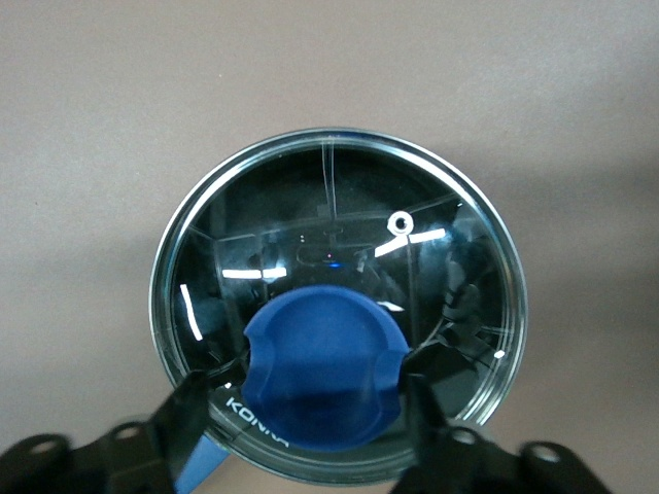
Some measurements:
### am i right that point (338, 338) is further from camera than point (532, 78)
(Y/N)
N

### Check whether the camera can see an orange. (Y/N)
N

### How far away from the viewer does point (110, 27) sit in m? Tell me briefly.
The camera sees point (110, 27) at a depth of 0.247 m.

### i need the depth for the blue knob
(Unit: m) Tell me briefly.
The blue knob sits 0.139 m from the camera.

